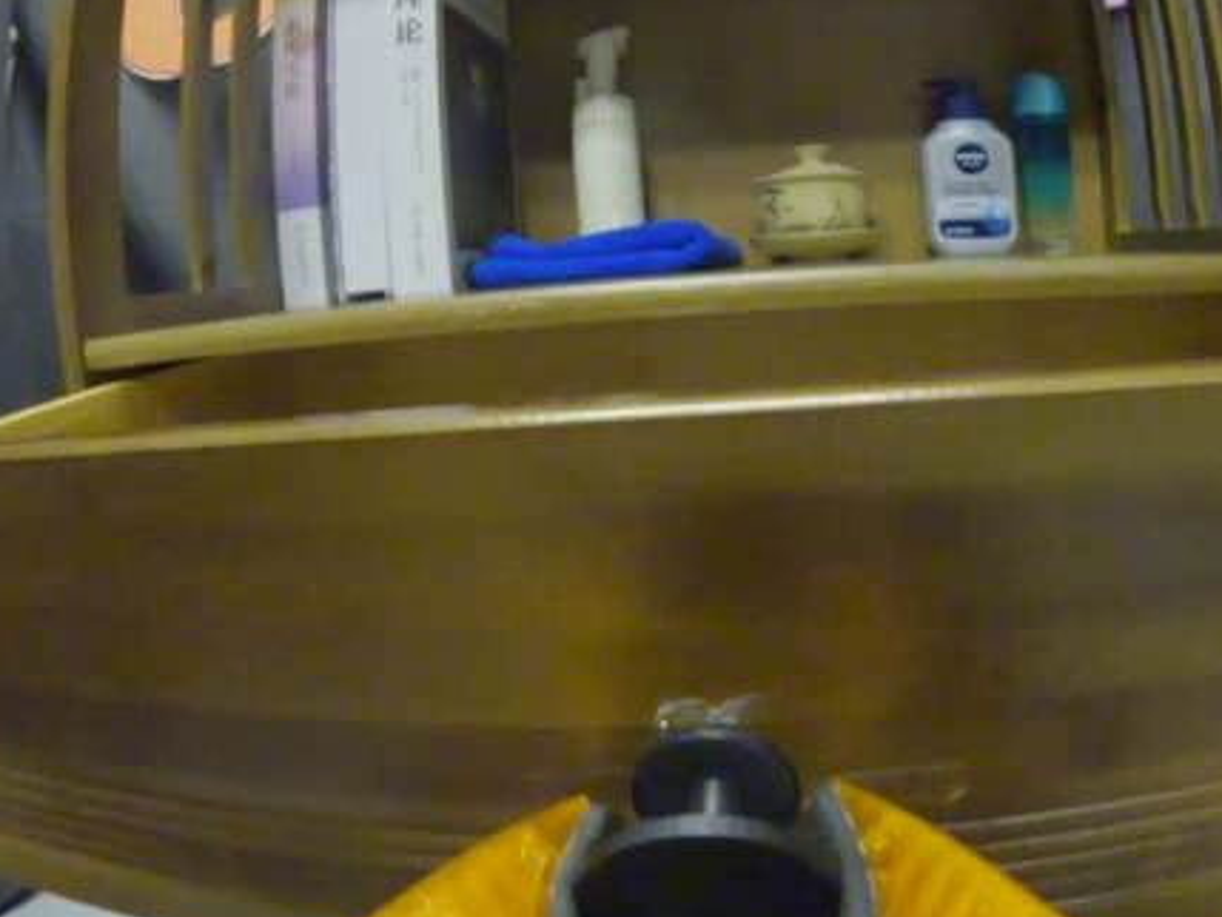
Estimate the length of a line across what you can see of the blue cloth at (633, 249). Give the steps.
Real size ≈ 14.0 cm
Opposite edges: (475, 263), (725, 241)
Size in the image = sqrt((725 - 475)^2 + (263 - 241)^2) = 251 px
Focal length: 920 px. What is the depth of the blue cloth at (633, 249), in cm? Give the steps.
Depth = focal length * real size / size in the image = 920 * 14.0 / 251 = 51.3 cm
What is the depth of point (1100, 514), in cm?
13.0
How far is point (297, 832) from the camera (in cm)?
14.6
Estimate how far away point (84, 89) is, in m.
0.299
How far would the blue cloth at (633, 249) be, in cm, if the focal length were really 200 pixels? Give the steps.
Depth = focal length * real size / size in the image = 200 * 14.0 / 251 = 11.2 cm
